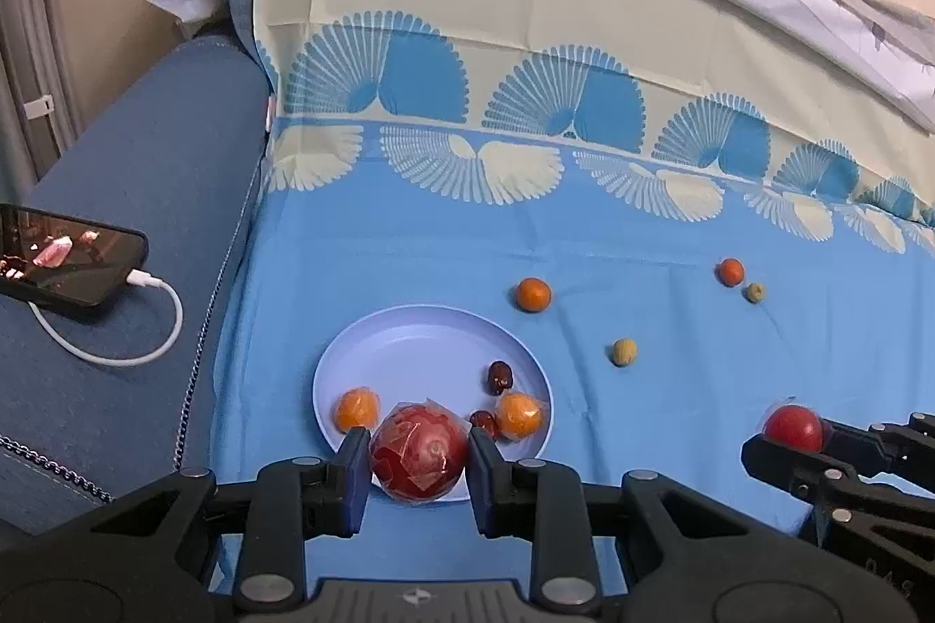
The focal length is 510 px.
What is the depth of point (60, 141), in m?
0.738
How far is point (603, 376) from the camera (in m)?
0.478
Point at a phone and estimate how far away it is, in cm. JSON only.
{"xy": [44, 256], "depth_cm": 27.4}
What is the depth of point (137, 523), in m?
0.077
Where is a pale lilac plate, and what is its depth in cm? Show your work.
Position in the image: (415, 337)
Endpoints: (314, 373), (550, 387)
Size in pixels = √((550 − 314)² + (387 − 373)²) = 236 px
Actual size ≈ 20.4 cm
Distance from the camera = focal length × actual size / size in pixels = 510 × 20.4 / 236 = 44.1 cm
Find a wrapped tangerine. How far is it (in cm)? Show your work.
Position in the image: (357, 408)
Endpoints: (334, 409), (379, 409)
Size in pixels = 379 − 334 = 45 px
Actual size ≈ 3.6 cm
Distance from the camera = focal length × actual size / size in pixels = 510 × 3.6 / 45 = 40.8 cm
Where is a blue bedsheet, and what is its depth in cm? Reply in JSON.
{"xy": [676, 240], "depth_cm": 65.4}
